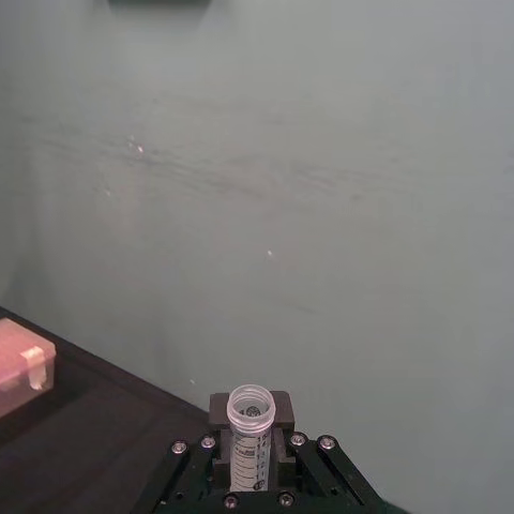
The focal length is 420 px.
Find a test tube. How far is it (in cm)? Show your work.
Location: (250, 404)
Endpoints: (231, 437), (270, 437)
Span in pixels = 270 − 231 = 39 px
Real span ≈ 1.3 cm
Depth = focal length × real span / span in pixels = 420 × 1.3 / 39 = 14.0 cm
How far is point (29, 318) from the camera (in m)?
1.129
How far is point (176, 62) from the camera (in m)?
0.740
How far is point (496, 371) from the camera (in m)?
0.623
